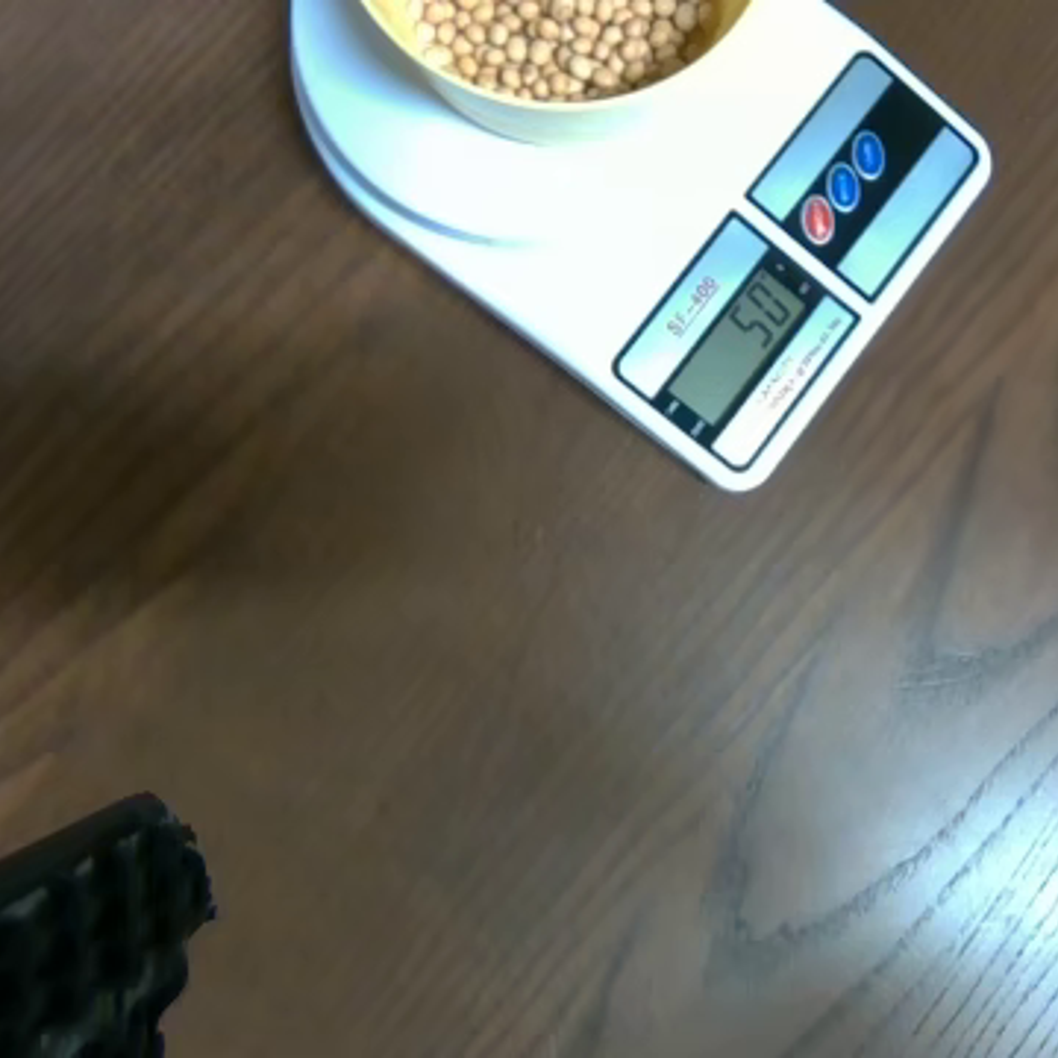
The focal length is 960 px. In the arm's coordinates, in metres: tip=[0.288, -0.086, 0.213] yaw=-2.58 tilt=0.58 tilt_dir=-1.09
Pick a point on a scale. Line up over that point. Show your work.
Scale: at (700, 248)
Where the gripper would land: (620, 715)
Error right in the image ≈ 0.022 m
Error up in the image ≈ 0.150 m
Image right, in the arm's axes = (cos(yaw), sin(yaw)) = (cos(-2.58), sin(-2.58)) = (-0.846, -0.533)
Image up, in the arm's axes = (-sin(yaw), cos(yaw)) = (0.533, -0.846)
Move = error right × image right + error up × image up = 0.022 × (-0.846, -0.533) + 0.150 × (0.533, -0.846) = (0.061, -0.139) m
Target = tip + move = (0.288, -0.086) + (0.061, -0.139) = (0.349, -0.225) m
Distance to move = √(0.061² + (-0.139)²) = 0.152 m
Lined up before moving (within 0.02 m)? 0.152 ≥ 0.02, so no
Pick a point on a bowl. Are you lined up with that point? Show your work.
Bowl: at (524, 119)
Where the gripper would land: (620, 715)
Error right in the image ≈ -0.031 m
Error up in the image ≈ 0.165 m
Image right, in the arm's axes = (cos(yaw), sin(yaw)) = (cos(-2.58), sin(-2.58)) = (-0.846, -0.533)
Image up, in the arm's axes = (-sin(yaw), cos(yaw)) = (0.533, -0.846)
Move = error right × image right + error up × image up = -0.031 × (-0.846, -0.533) + 0.165 × (0.533, -0.846) = (0.114, -0.123) m
Target = tip + move = (0.288, -0.086) + (0.114, -0.123) = (0.402, -0.209) m
Distance to move = √(0.114² + (-0.123)²) = 0.168 m
Lined up (within 0.02 m)? 0.168 ≥ 0.02, so no
